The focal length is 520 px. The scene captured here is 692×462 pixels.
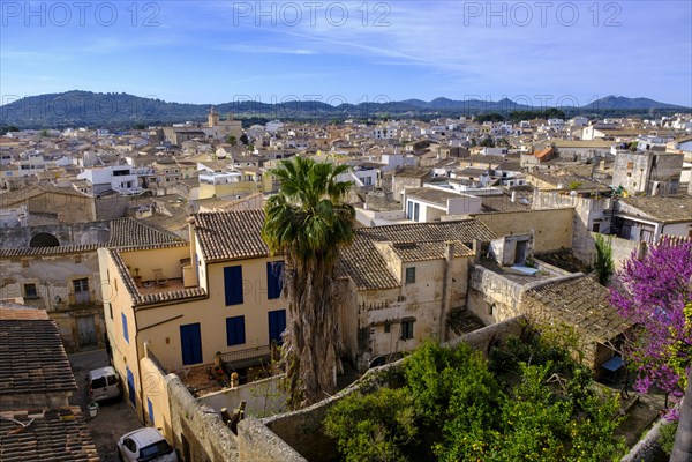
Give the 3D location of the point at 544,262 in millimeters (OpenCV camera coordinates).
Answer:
(9951, 1586, 26125)

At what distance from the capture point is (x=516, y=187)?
143 feet

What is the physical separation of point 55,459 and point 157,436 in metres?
6.04

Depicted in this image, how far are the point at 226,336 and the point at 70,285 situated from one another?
11.3 metres

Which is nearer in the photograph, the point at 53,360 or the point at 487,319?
the point at 53,360

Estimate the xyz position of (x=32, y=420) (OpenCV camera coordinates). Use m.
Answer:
(-7.02, 4.25, 11.71)

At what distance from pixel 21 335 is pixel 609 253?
2556 cm

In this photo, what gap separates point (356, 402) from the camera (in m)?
13.3

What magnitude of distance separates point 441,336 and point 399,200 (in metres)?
25.2

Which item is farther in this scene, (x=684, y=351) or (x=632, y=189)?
(x=632, y=189)

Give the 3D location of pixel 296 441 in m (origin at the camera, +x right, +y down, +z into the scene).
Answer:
(-1.25, 5.38, 13.34)

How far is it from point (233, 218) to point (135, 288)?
487 centimetres

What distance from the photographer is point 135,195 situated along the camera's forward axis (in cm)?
5350

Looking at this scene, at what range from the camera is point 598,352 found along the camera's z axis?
703 inches

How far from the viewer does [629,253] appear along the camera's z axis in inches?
998

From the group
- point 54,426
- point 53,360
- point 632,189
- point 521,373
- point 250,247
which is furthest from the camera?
point 632,189

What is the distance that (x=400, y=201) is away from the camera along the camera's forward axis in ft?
145

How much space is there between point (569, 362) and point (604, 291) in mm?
4868

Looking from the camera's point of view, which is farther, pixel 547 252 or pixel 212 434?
pixel 547 252

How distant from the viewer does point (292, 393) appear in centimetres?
1659

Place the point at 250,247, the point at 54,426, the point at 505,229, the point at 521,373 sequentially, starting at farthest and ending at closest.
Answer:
the point at 505,229 > the point at 250,247 > the point at 521,373 > the point at 54,426

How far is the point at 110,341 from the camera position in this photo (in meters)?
24.4

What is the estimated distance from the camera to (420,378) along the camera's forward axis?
14.7m
